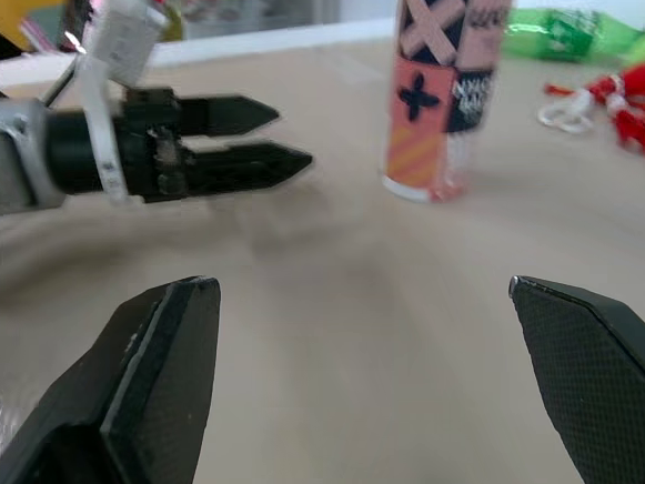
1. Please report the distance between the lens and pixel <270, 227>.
The depth is 11.8 inches.
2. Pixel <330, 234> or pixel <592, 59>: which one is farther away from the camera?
Pixel <592, 59>, I'd say.
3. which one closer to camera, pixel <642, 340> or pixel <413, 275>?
It's pixel <642, 340>.
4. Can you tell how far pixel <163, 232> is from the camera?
The depth is 11.6 inches.
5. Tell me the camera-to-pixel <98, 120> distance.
Approximately 9.2 inches.
